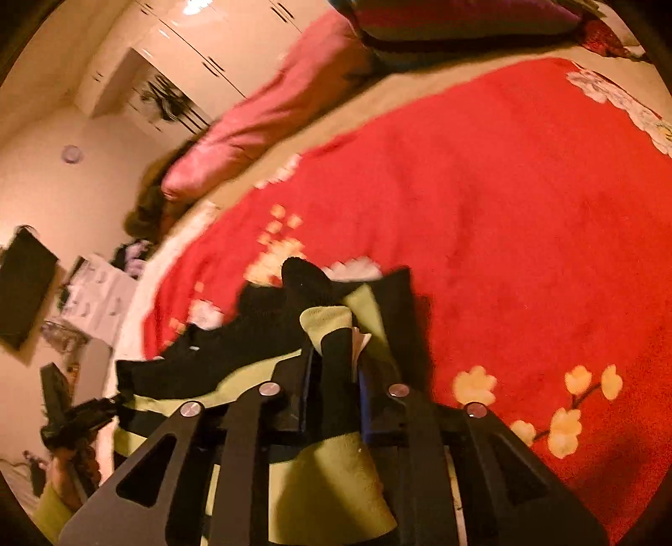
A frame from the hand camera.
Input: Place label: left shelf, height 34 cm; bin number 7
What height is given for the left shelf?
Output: The height given for the left shelf is 34 cm.
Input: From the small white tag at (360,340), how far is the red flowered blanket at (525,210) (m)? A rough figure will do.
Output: 0.14
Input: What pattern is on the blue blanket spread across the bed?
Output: The blanket is red, with pale flowers.
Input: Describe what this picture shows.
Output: A dark gripper is at a black and yellow-green striped cloth on a bed with a red floral cover, with pink bedding, white cabinets and a second gripper held by a hand in the background.
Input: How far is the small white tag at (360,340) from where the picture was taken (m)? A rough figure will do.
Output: 0.12
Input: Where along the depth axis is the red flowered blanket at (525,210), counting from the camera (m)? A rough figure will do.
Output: 0.13
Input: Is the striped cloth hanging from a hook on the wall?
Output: No, it is on the bed, by the gripper.
